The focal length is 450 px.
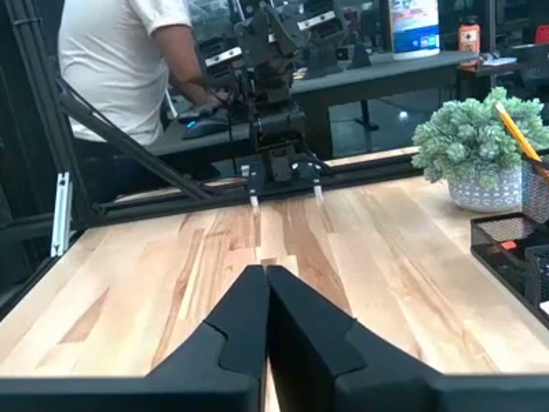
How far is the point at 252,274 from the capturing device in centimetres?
9.9

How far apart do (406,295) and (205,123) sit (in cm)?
86.6

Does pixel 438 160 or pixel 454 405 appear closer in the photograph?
pixel 454 405

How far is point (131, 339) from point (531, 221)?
1.346 feet

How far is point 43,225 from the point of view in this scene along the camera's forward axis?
75.7 cm

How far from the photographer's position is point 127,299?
0.505m

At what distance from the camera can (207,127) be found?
116.1cm

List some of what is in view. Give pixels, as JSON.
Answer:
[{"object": "person", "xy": [124, 39]}]

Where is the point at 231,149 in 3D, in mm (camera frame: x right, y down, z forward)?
(-103, -133, 1051)

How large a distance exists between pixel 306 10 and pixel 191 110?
89.4 cm

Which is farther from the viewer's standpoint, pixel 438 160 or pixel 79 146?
pixel 79 146

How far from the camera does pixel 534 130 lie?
1.722ft

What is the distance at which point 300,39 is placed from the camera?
0.550 meters

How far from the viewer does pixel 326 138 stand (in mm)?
1070

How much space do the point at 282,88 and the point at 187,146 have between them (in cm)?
42.0

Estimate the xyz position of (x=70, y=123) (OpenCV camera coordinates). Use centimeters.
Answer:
(-34.9, -14.1, 73.2)

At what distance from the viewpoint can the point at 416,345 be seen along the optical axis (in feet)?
1.210

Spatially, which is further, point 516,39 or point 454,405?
point 516,39
